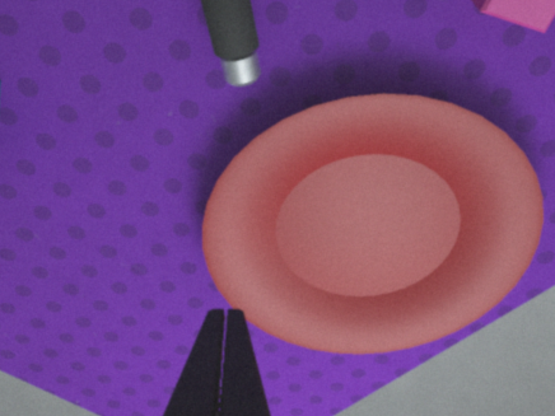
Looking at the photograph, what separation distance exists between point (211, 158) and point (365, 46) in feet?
0.29

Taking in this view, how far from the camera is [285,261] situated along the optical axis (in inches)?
12.21

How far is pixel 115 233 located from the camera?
305 millimetres

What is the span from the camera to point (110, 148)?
0.896 feet

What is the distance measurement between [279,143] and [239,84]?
0.03m

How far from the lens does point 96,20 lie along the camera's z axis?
0.24m

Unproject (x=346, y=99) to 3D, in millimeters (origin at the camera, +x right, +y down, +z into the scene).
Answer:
(29, -44, 240)

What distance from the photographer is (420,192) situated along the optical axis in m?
0.28

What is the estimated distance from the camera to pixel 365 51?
0.799ft

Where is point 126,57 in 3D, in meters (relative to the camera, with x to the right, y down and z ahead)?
(-0.063, -0.063, 0.246)

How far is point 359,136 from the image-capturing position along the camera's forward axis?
25.6 centimetres

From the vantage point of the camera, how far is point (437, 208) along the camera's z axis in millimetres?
288

